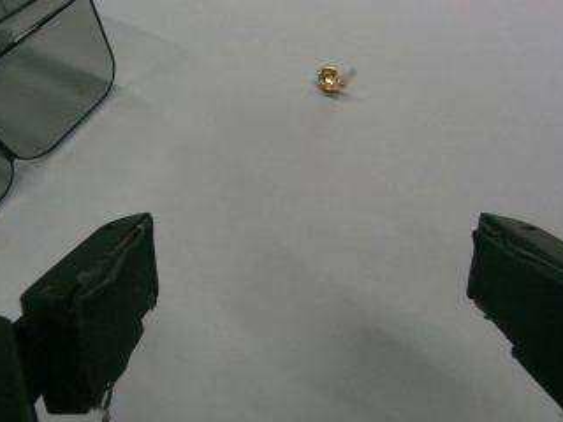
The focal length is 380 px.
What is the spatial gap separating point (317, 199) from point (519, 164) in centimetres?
8.9

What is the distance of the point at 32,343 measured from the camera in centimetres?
6.0

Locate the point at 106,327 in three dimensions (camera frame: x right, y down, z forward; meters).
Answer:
(-0.031, 0.021, 0.067)

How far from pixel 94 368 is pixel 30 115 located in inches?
4.49

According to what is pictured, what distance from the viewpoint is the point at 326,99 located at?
0.175m

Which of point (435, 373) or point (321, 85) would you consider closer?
point (435, 373)

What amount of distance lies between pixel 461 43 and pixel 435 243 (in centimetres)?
12.0

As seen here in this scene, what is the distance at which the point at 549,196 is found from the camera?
0.508 feet

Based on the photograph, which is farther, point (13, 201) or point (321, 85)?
point (321, 85)

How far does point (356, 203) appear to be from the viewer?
0.490ft

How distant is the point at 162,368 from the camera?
0.388 ft

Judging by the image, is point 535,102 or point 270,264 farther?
point 535,102

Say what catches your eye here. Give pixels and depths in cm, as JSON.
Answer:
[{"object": "tiny gold earring", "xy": [329, 80], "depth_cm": 17.3}]

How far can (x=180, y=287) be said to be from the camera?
13.1 cm

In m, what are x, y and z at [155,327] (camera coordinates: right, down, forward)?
(-0.041, 0.038, 0.124)

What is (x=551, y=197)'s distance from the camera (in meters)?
0.155

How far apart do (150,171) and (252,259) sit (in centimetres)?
5.6

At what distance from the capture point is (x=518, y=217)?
14.9 cm
